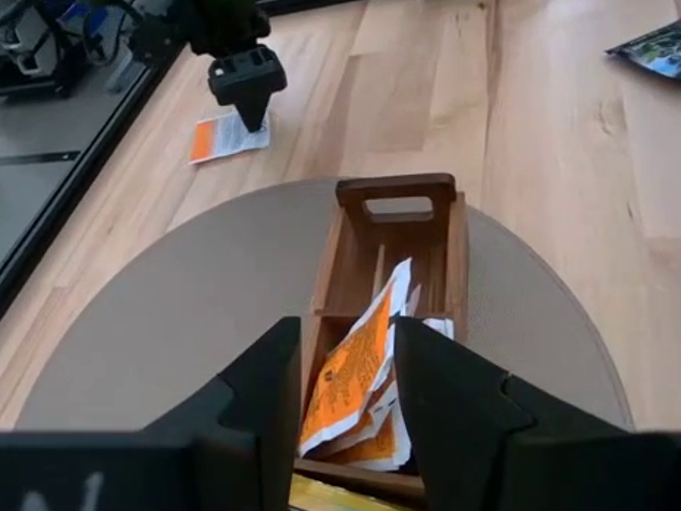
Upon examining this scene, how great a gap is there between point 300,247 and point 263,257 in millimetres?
29

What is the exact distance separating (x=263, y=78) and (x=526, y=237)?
0.718ft

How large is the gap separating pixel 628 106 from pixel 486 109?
0.10 m

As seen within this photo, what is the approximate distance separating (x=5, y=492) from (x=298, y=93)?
0.48 metres

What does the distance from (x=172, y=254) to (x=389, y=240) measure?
184 mm

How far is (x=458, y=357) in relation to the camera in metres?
0.08

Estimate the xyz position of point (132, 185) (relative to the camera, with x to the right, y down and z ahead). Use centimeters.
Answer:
(-20.7, -6.9, 45.7)

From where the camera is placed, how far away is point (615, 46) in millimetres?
396

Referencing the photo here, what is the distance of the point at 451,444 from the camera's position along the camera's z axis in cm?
7.5

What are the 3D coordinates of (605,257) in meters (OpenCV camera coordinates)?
(0.154, 0.001, 0.288)

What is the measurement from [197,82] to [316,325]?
415 mm

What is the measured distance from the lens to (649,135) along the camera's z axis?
0.33 meters

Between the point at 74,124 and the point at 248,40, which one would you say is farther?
the point at 74,124

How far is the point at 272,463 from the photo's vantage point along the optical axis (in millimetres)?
70

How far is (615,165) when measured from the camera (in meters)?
0.33

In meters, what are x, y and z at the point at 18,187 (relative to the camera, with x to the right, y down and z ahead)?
(-1.558, -0.330, 2.174)

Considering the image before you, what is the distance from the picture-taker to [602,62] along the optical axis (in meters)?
0.39

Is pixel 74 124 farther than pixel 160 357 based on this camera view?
Yes

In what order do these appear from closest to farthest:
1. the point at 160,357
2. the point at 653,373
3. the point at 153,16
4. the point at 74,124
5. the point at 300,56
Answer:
the point at 653,373 < the point at 160,357 < the point at 153,16 < the point at 300,56 < the point at 74,124

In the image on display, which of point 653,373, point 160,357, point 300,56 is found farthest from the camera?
point 300,56

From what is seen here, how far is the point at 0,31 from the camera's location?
7.637 ft

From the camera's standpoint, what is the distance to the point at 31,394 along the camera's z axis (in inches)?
13.05
